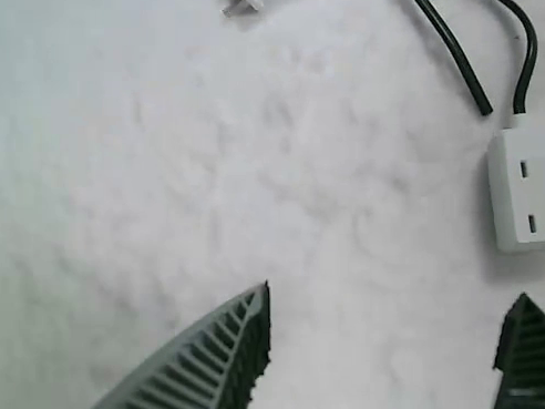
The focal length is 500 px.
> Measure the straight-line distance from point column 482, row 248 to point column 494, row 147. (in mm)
Approximately 39 mm
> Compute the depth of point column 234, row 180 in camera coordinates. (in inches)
Approximately 8.2 in
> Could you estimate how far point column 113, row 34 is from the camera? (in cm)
Approximately 22.2 cm
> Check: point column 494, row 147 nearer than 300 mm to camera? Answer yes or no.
Yes
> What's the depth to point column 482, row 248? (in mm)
Approximately 191 mm
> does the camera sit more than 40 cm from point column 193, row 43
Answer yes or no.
No
